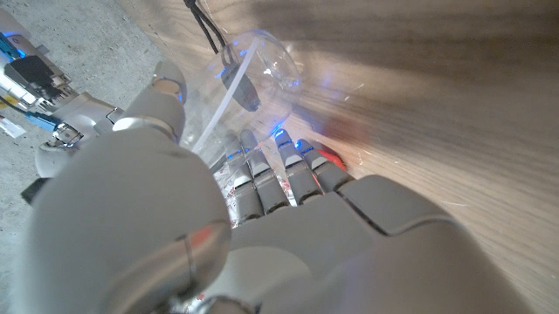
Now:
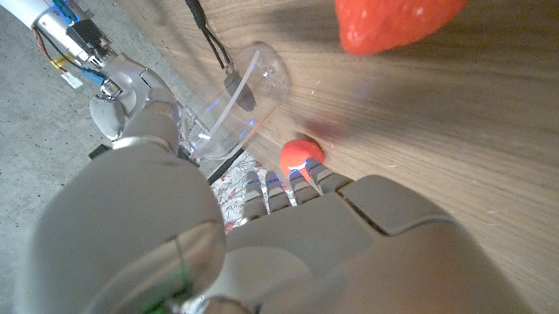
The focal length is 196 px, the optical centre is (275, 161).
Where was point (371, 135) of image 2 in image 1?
[434, 163]
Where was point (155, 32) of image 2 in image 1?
[141, 15]
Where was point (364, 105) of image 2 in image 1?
[438, 125]
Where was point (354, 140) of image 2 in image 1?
[399, 163]
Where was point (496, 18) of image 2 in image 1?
out of view
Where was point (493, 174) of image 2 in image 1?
out of view
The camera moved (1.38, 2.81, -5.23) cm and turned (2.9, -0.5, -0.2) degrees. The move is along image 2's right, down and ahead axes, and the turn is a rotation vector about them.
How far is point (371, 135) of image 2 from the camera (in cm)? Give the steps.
In image 1: (434, 163)
Lens distortion: small
Without the rotation = (434, 163) rotated by (-2.9, 0.5, 0.2) degrees = (437, 174)
Shift in x = 437 - 371 = 66 px
Pixels from centre = 437 - 275 = 162 px
Depth = (focal length * move right - pixels from centre * move ahead) / shift = (196 * 1.38 - 162 * (-5.23)) / 66 = (270.48 - (-847.26)) / 66 = 1117.74 / 66 = 16.9 cm
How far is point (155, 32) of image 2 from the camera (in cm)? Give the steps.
In image 1: (141, 15)
Lens distortion: small, but non-square pixels can throw off triangulation
Depth ~ 54.7 cm
